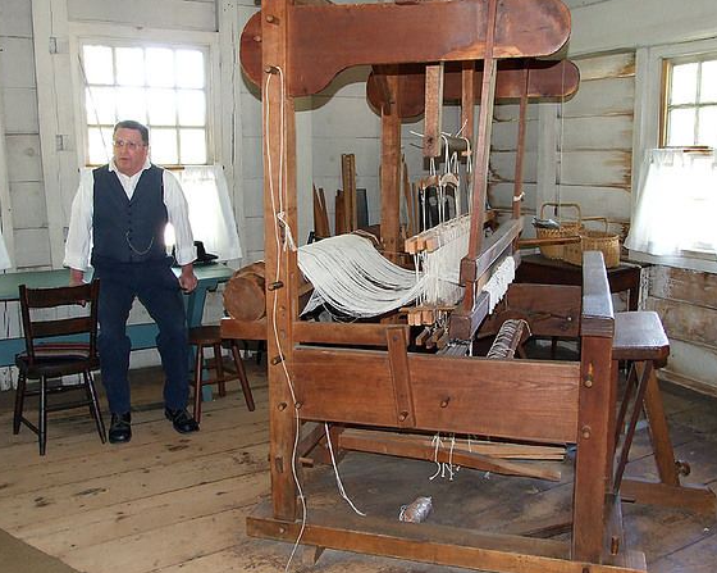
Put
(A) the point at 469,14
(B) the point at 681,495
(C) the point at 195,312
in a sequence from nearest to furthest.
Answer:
(A) the point at 469,14, (B) the point at 681,495, (C) the point at 195,312

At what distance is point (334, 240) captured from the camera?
2.86 meters

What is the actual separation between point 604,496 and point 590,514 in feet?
0.69

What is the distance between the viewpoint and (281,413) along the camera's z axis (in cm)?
247

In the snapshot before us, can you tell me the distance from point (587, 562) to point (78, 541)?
1738 millimetres

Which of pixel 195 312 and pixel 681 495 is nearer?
pixel 681 495

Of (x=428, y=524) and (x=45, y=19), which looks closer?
(x=428, y=524)

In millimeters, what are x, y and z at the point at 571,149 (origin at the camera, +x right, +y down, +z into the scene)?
(1444, -928, 4951)

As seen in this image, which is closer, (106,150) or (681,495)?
(681,495)

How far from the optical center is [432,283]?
7.71 ft

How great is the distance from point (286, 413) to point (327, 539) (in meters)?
0.44

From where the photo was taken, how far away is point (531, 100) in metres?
5.16

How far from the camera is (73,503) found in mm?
2917

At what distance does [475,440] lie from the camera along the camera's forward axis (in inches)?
123

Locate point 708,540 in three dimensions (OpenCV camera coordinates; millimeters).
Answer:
(1241, 898, 2609)

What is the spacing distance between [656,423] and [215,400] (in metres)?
2.38

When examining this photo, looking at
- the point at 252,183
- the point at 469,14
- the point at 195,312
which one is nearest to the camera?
the point at 469,14

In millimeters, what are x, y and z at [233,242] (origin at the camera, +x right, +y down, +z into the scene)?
(-828, -289, 4849)

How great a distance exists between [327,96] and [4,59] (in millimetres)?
2064

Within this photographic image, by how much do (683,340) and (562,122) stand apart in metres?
1.65

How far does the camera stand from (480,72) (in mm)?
3221

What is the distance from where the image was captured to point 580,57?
4768 millimetres

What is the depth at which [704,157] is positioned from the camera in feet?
13.4
